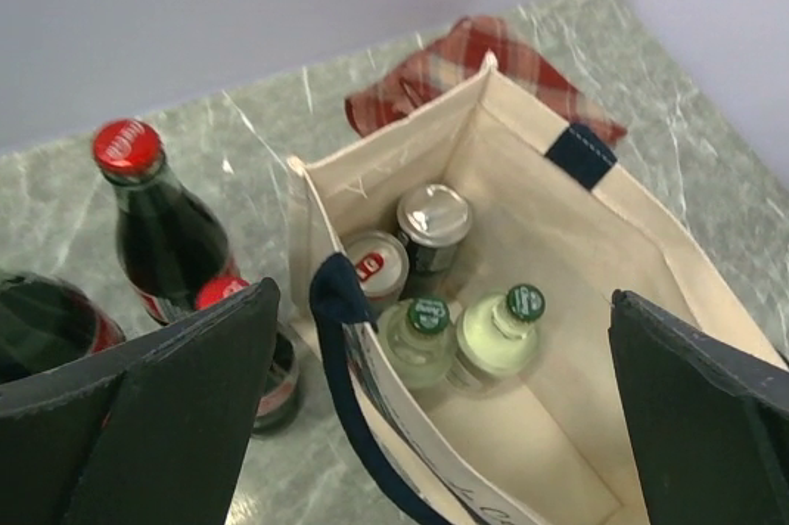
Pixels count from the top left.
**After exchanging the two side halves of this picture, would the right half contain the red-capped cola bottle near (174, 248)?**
yes

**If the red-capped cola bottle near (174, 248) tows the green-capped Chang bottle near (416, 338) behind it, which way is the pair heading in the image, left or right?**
left

